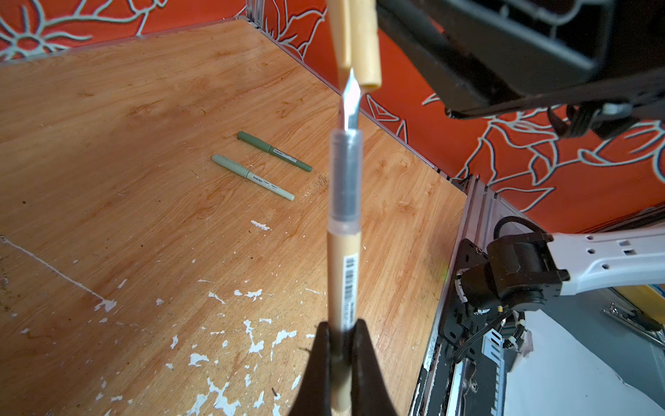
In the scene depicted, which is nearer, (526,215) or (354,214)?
(354,214)

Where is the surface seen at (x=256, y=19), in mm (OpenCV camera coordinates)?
(-232, -477, 662)

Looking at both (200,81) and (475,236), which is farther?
(475,236)

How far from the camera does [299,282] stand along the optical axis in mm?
324

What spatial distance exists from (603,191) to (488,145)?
23.6 cm

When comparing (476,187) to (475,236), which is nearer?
(475,236)

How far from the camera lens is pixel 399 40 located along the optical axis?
88 mm

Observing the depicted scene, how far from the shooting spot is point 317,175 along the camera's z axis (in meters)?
0.431

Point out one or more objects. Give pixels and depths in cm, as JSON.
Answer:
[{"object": "pale green pen", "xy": [252, 177], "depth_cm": 37.3}, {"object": "beige pen cap", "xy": [359, 39], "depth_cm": 6.4}, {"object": "dark green pen", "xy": [274, 151], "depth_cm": 41.3}]

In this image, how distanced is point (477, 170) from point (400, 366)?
49.2 cm

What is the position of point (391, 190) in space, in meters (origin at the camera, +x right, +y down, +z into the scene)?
(0.110, -0.018, 0.478)

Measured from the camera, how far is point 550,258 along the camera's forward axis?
0.981 ft

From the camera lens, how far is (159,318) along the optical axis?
0.829 feet

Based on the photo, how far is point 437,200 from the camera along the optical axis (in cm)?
50.9

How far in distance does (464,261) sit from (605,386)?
1.021 feet

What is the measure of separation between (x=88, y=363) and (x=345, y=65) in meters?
0.335

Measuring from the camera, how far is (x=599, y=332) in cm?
47.9

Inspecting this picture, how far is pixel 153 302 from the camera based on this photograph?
0.846 ft
